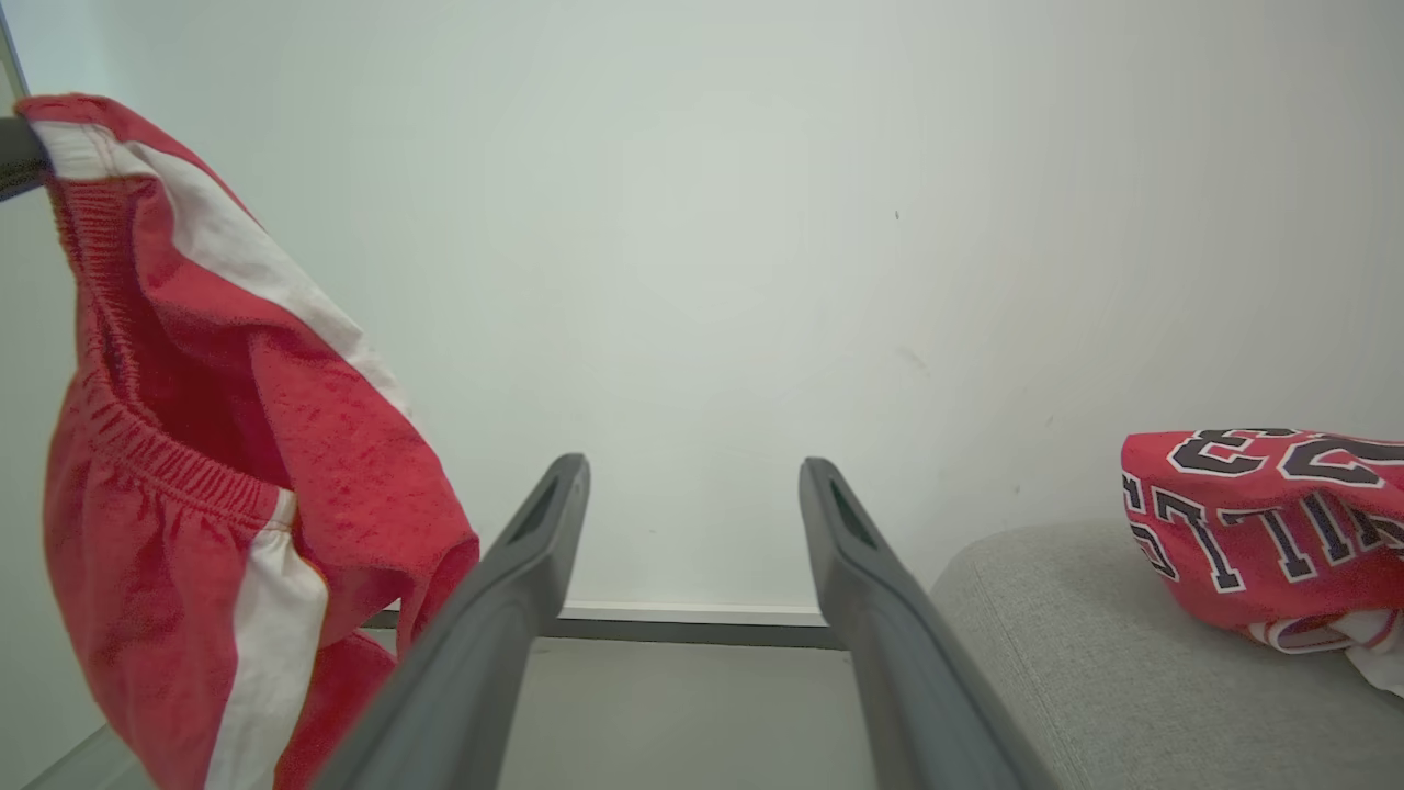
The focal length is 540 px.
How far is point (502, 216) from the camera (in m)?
0.66
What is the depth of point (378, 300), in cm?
72.7
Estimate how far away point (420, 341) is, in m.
0.74
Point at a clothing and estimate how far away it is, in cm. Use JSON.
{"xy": [1265, 508], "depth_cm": 24.5}
